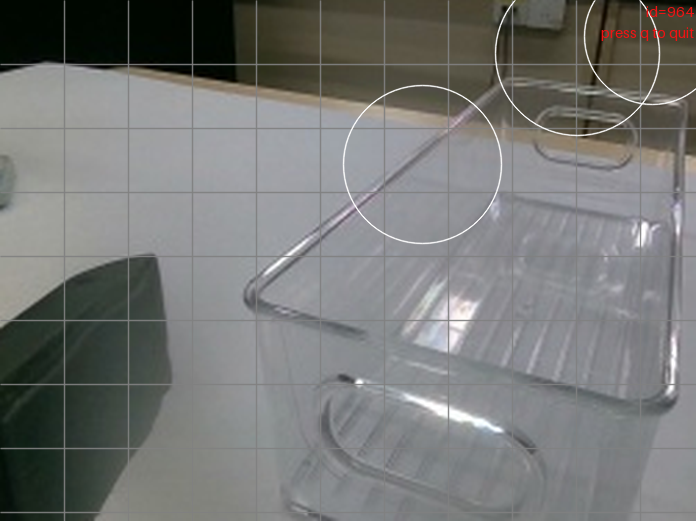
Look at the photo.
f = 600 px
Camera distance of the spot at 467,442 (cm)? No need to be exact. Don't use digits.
eighteen centimetres
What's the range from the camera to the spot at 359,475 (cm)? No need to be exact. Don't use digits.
seventeen centimetres
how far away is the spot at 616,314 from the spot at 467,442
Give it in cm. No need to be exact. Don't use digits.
twelve centimetres
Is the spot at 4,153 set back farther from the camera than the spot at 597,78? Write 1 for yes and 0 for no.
0
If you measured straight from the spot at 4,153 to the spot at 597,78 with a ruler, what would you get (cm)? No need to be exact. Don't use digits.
one hundred thirty-three centimetres
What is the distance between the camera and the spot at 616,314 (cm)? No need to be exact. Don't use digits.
twenty-six centimetres
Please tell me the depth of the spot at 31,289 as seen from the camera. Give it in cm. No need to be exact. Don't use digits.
twenty-nine centimetres
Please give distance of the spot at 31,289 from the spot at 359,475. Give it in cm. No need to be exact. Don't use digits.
twenty centimetres
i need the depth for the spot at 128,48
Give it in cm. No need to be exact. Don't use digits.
one hundred twenty-one centimetres
